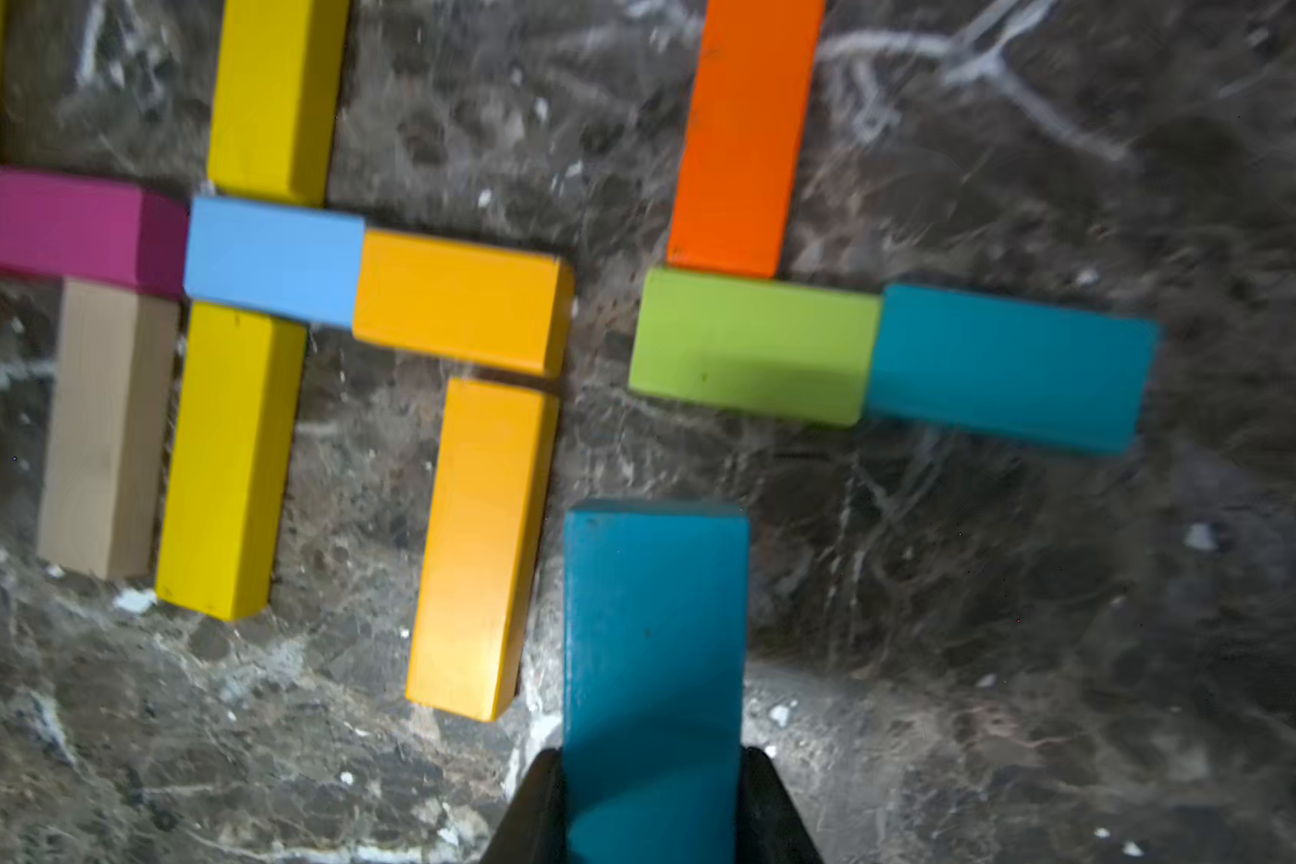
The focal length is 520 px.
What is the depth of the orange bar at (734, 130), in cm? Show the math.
Actual size: about 2.9 cm
Edge pixels: (688, 123), (802, 142)
Apparent size = sqrt((802 - 688)^2 + (142 - 123)^2) = 116 px
Distance from the camera = focal length * actual size / apparent size = 520 * 2.9 / 116 = 13.0 cm
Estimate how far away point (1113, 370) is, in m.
0.12
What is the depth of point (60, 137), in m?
0.18
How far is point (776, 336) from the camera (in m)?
0.13
